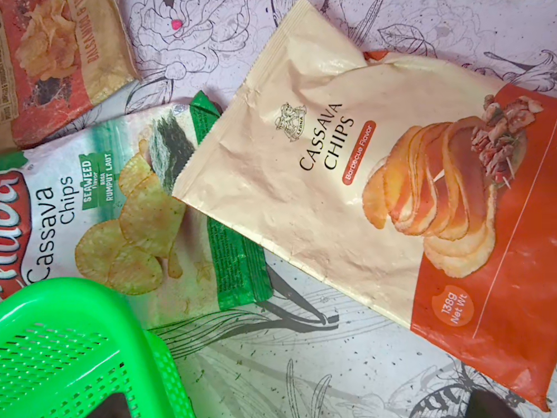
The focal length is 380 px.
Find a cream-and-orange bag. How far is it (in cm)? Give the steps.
Position in the image: (423, 181)
Edges: (359, 301), (446, 62)
Size in the image = √((446 - 359)² + (301 - 62)²) = 254 px
Actual size ≈ 18.4 cm
Distance from the camera = focal length × actual size / size in the image = 380 × 18.4 / 254 = 27.5 cm
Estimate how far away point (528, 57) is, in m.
0.301
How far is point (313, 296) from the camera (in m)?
0.293
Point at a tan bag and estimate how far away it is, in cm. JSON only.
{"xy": [10, 67], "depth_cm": 40.0}
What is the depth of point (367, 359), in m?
0.275
